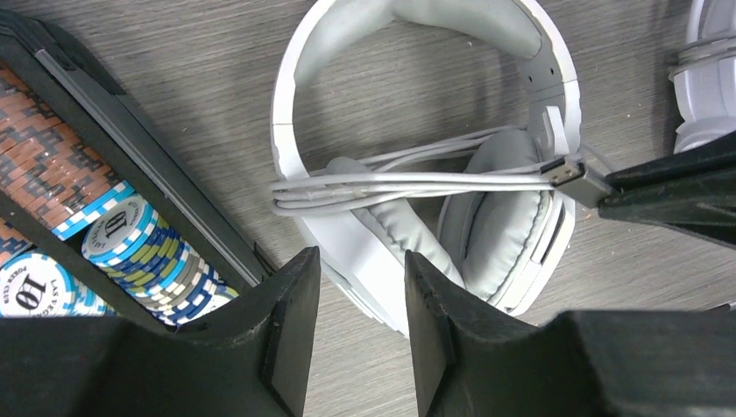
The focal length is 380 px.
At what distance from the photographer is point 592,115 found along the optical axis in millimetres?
287

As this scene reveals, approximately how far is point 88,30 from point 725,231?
327 millimetres

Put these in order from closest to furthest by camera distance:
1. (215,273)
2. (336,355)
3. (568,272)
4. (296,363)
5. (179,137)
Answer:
1. (296,363)
2. (215,273)
3. (179,137)
4. (336,355)
5. (568,272)

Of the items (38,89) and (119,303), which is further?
(119,303)

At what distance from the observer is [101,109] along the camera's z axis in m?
0.171

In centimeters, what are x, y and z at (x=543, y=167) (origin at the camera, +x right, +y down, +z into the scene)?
(8.3, -1.9, 17.8)

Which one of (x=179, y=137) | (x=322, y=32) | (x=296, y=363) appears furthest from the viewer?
(x=179, y=137)

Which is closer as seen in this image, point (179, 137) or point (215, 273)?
point (215, 273)

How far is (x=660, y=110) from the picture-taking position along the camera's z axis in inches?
11.82

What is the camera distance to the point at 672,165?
0.159 m

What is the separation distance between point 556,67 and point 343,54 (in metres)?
0.123

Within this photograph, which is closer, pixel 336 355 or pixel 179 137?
pixel 179 137

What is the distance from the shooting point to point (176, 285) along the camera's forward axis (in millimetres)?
191

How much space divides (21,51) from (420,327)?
0.640 ft

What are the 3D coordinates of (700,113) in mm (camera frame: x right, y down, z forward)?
(237, -68, 268)

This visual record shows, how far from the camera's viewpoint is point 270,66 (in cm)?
22.6

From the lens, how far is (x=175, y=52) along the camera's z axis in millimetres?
213

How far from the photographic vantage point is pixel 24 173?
0.513 feet

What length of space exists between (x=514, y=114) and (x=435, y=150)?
0.065 m

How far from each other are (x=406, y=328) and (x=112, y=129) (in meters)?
0.169

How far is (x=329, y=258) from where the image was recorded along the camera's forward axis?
0.596 feet

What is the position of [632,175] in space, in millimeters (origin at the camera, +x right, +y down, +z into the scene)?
(120, -15, 171)

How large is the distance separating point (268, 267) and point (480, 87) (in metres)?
0.187
